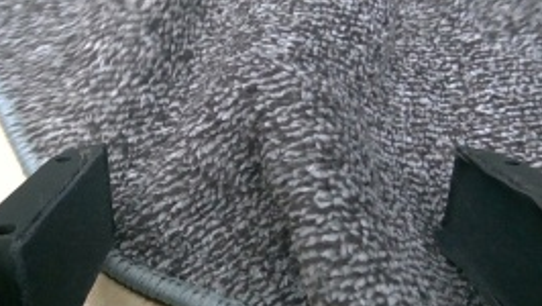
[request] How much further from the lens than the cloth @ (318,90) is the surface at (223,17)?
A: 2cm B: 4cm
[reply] A
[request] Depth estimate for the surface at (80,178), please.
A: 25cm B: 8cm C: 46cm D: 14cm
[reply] B
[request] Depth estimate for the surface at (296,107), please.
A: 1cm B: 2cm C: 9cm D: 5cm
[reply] C
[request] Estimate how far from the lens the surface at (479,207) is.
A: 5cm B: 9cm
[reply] B
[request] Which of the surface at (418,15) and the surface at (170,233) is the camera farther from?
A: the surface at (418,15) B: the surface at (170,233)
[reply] A
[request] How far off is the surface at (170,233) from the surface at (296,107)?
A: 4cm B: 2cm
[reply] A
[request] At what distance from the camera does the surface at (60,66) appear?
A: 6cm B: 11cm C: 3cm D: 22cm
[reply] B
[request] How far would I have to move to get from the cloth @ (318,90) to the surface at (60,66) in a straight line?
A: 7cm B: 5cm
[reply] A
